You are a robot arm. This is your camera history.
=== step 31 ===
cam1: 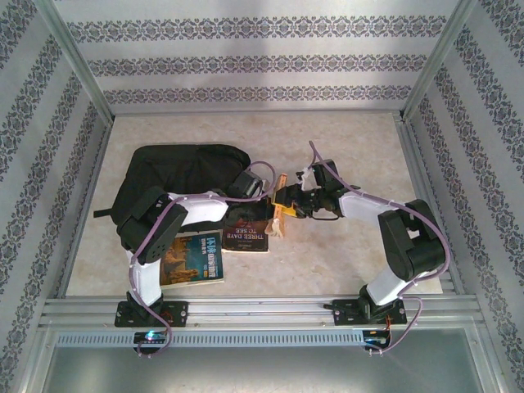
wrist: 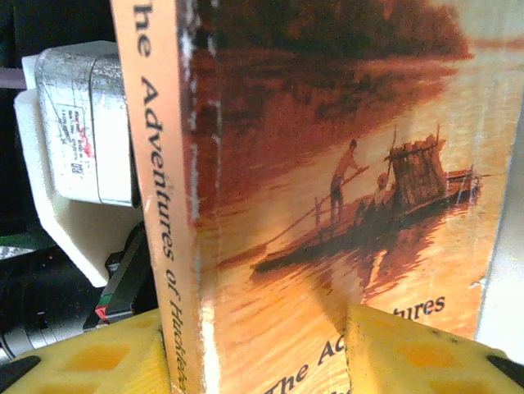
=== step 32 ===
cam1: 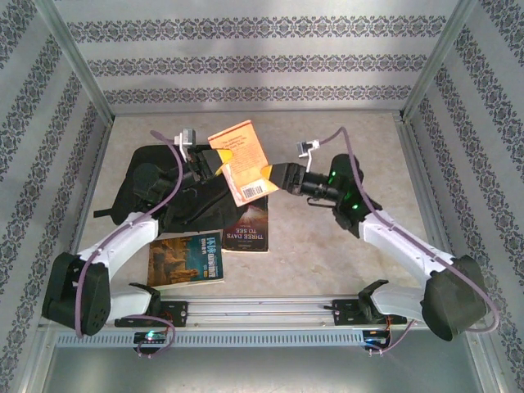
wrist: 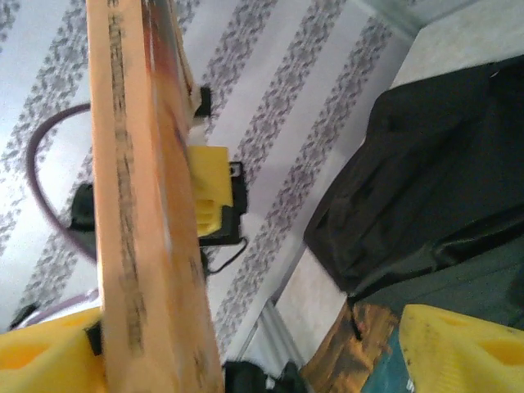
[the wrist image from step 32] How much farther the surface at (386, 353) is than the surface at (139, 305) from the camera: 324 mm.
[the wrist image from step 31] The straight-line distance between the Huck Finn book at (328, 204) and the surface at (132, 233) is 91 mm.
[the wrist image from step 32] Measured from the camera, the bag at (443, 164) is 338 mm away.
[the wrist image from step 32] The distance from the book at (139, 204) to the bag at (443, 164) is 341 mm.
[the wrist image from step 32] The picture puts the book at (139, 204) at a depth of 84 mm.
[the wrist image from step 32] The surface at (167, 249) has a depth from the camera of 83 mm.
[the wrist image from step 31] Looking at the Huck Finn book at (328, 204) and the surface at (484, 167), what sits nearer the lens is the Huck Finn book at (328, 204).
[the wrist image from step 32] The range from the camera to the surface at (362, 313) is 472 mm.
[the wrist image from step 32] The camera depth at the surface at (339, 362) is 461 mm.
